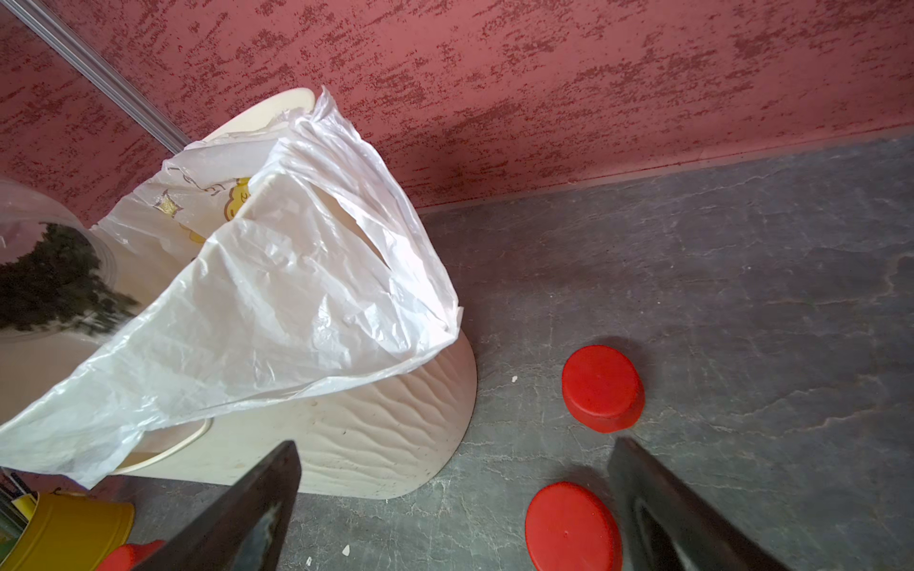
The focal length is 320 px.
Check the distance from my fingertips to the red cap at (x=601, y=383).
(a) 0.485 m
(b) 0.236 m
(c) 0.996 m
b
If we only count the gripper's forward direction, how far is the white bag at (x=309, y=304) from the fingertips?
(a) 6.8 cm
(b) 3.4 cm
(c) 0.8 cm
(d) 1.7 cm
a
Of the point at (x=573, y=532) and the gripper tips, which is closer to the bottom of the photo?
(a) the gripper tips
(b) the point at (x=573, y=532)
b
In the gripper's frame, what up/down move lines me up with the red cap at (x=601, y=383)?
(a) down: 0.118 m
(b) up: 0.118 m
a
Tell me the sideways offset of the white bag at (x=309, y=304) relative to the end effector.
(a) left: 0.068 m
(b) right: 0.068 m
a
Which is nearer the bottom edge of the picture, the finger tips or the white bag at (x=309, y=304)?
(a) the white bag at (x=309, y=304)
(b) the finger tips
b
